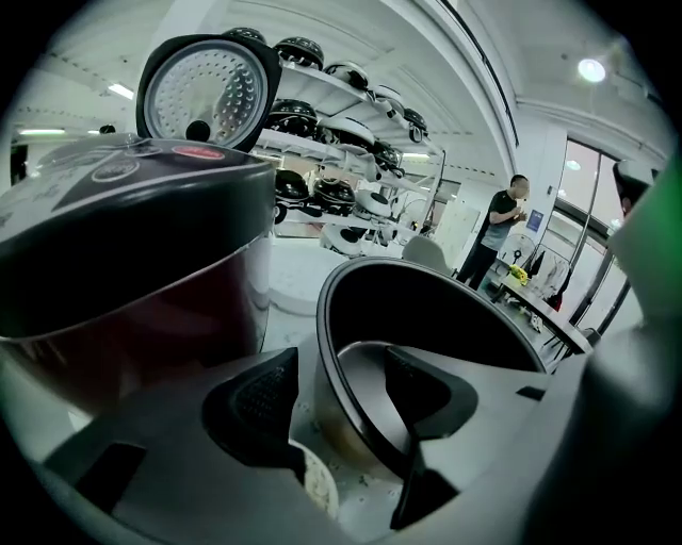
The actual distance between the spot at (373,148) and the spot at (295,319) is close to 1268 millimetres.
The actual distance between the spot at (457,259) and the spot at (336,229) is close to 3930 millimetres.
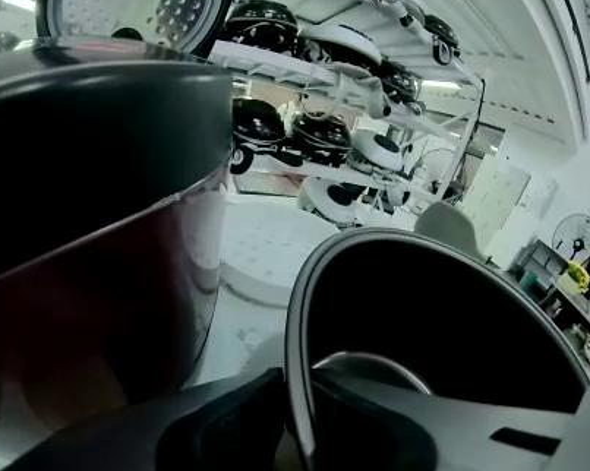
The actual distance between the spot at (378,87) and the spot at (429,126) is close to 499 millimetres.
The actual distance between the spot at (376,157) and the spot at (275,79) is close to 786 millimetres.
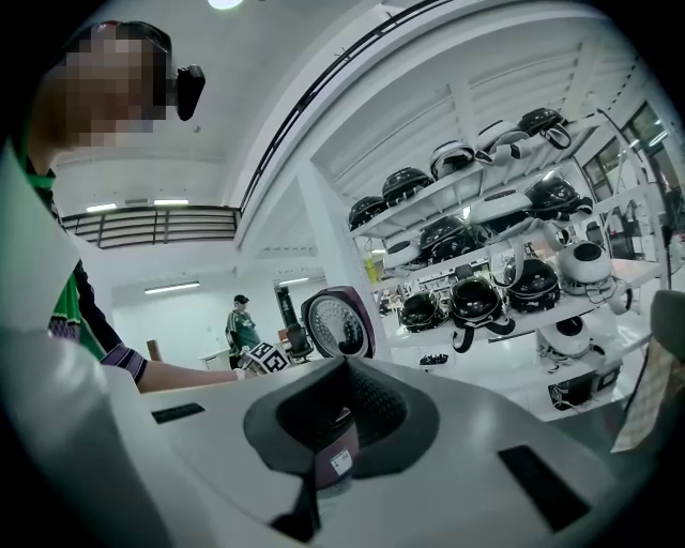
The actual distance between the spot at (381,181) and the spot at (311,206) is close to 1596 millimetres.
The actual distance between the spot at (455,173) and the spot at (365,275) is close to 861 millimetres.
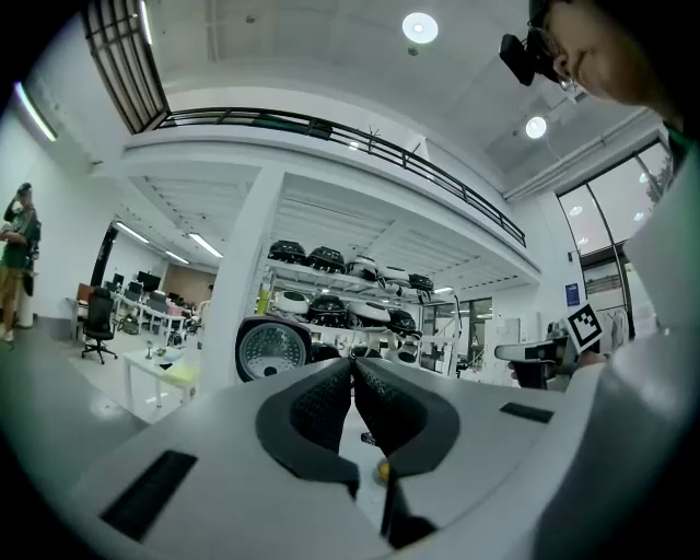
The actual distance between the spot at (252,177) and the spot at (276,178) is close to 367 millimetres.
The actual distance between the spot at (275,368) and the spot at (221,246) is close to 4699 millimetres.
